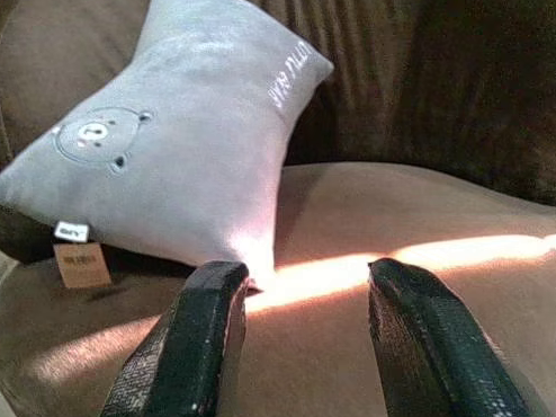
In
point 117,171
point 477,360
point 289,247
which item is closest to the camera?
point 477,360

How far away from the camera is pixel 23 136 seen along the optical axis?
0.498m

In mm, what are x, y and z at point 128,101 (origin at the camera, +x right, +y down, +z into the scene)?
(-145, -103, 449)

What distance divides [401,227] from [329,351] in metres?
0.195

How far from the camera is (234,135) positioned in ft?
1.486

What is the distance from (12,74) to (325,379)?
46.3 centimetres

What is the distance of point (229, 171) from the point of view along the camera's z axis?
0.430 metres

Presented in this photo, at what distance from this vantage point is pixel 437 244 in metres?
0.481

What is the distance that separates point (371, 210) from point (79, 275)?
0.333 m

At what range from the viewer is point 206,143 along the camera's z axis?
1.421ft

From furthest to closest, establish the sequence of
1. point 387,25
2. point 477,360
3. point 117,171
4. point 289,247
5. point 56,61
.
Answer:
point 387,25, point 56,61, point 289,247, point 117,171, point 477,360

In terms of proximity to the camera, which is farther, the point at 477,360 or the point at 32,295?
the point at 32,295

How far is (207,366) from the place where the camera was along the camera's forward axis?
6.1 cm

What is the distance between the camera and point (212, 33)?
53.7cm

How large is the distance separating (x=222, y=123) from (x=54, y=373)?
27.5 centimetres

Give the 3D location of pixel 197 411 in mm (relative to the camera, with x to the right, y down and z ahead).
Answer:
(-10, 25, 55)

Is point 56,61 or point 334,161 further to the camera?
point 334,161

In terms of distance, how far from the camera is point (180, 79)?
1.549 ft

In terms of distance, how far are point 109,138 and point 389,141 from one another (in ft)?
1.533

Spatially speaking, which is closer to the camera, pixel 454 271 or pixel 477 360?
pixel 477 360

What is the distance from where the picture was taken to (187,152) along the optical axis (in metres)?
0.421

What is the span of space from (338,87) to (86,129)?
41.4 cm

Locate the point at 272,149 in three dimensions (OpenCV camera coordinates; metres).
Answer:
(-0.006, -0.063, 0.498)
